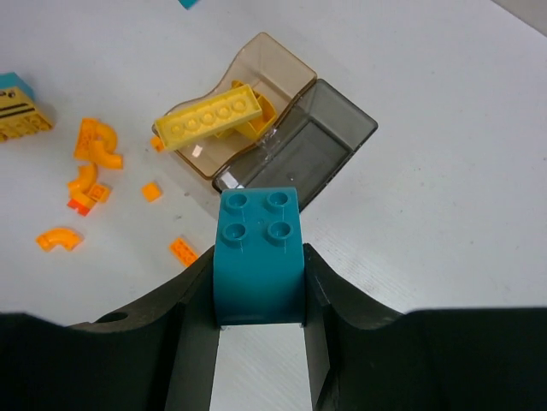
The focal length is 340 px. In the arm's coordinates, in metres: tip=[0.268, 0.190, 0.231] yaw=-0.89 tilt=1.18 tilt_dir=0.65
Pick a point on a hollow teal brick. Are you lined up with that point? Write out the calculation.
Hollow teal brick: at (259, 253)
Spot straight below the gripper: (263, 251)
Gap right in the image ~ -0.002 m
Gap up in the image ~ -0.006 m
Image right, in the arm's axes = (cos(yaw), sin(yaw)) = (cos(-0.89), sin(-0.89)) = (0.629, -0.777)
Image up, in the arm's axes = (-sin(yaw), cos(yaw)) = (0.777, 0.629)
Move = gap right * image right + gap up * image up = -0.002 * (0.629, -0.777) + (-0.006) * (0.777, 0.629) = (-0.006, -0.002) m
Target = tip + move = (0.268, 0.190) + (-0.006, -0.002) = (0.262, 0.188) m
Distance to move = sqrt((-0.006)**2 + (-0.002)**2) = 0.006 m
Lined up (within 0.02 m)? 0.006 < 0.02, so yes
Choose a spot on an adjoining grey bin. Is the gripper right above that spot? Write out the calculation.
Adjoining grey bin: at (323, 130)
Spot straight below the gripper: (263, 251)
Gap right in the image ~ 0.077 m
Gap up in the image ~ 0.182 m
Image right, in the arm's axes = (cos(yaw), sin(yaw)) = (cos(-0.89), sin(-0.89)) = (0.629, -0.777)
Image up, in the arm's axes = (-sin(yaw), cos(yaw)) = (0.777, 0.629)
Move = gap right * image right + gap up * image up = 0.077 * (0.629, -0.777) + 0.182 * (0.777, 0.629) = (0.190, 0.055) m
Target = tip + move = (0.268, 0.190) + (0.190, 0.055) = (0.458, 0.245) m
Distance to move = sqrt(0.190**2 + 0.055**2) = 0.198 m
Lined up (within 0.02 m)? 0.198 >= 0.02, so no
